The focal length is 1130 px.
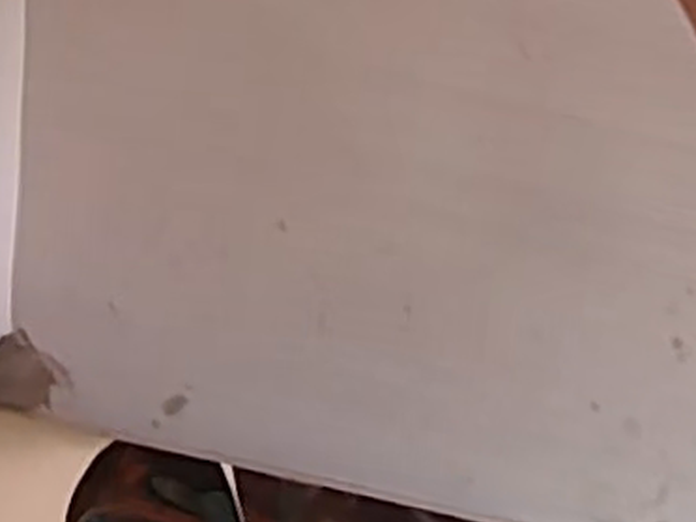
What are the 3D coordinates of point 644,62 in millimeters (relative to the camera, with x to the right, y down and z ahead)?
(146, -99, 588)

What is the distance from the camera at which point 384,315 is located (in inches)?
23.48

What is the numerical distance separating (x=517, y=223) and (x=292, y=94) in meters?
0.136

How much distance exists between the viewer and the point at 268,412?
590 mm

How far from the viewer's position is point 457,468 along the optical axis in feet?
2.032

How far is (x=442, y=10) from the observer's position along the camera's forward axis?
576 mm

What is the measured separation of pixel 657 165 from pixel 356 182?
6.03 inches

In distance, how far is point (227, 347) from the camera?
22.91 inches

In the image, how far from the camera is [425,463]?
616 mm

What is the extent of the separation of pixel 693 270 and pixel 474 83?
0.487ft

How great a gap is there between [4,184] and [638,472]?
364 millimetres

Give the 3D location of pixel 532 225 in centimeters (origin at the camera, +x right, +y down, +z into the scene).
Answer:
(9.5, -1.8, 60.5)

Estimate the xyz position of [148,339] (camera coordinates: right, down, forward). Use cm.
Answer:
(-10.3, 4.1, 57.8)

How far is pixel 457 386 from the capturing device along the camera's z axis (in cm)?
61.3

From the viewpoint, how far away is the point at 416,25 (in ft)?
1.888

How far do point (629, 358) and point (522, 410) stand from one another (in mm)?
61

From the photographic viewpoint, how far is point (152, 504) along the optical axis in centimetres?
102.4

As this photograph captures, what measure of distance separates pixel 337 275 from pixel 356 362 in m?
0.047
